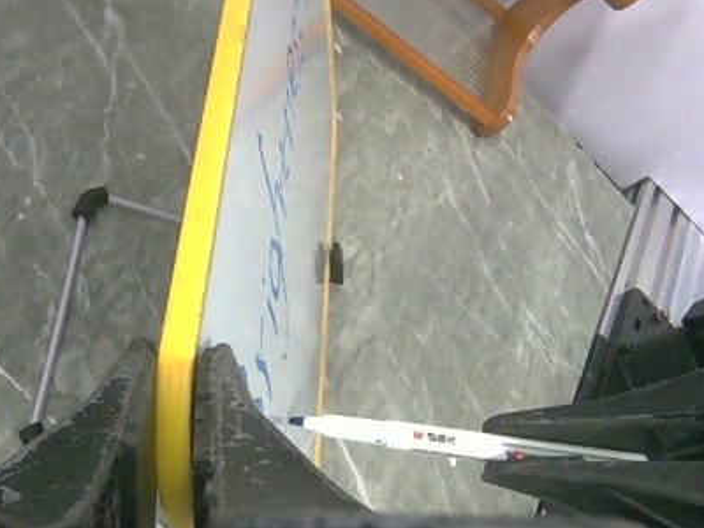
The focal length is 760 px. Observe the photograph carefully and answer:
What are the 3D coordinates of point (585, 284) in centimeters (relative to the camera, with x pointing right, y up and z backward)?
(19.6, -1.8, -69.9)

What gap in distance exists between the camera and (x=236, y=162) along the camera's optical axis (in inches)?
6.51

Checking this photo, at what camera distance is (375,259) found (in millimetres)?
539

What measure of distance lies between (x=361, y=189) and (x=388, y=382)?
0.148m

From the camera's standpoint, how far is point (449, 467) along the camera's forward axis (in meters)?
0.496

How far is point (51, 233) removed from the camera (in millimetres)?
383

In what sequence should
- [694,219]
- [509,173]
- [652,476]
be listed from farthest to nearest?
1. [694,219]
2. [509,173]
3. [652,476]

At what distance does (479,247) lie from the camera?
625mm

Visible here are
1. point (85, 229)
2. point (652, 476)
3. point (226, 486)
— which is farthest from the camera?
point (85, 229)

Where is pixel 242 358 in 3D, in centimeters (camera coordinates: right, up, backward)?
(-2.6, -2.2, -17.8)

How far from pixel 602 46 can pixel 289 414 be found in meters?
0.651

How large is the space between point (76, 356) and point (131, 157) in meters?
0.135

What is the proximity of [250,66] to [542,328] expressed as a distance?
49.0cm

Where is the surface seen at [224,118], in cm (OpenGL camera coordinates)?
(-2.7, 3.0, -15.7)

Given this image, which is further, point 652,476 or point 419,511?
point 419,511

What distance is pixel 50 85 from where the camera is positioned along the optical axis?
425 mm

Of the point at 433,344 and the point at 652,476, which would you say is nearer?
the point at 652,476

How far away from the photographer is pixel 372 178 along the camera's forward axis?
0.577m

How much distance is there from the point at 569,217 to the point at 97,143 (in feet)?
1.506

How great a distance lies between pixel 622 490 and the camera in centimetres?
25.8

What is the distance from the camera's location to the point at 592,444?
275 mm

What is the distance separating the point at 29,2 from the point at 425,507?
0.392 metres

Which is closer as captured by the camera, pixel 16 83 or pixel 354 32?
pixel 16 83
